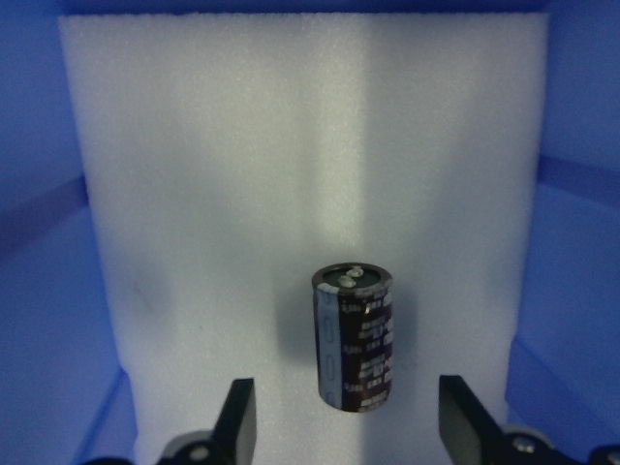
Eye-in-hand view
Input: Is the robot's tool lined up with the capacitor, allowing 1 cm of error? Yes or no?
Output: no
Input: Estimate how much forward motion is left before the fingertips draw even with the capacitor.
Output: It's 1.5 cm.
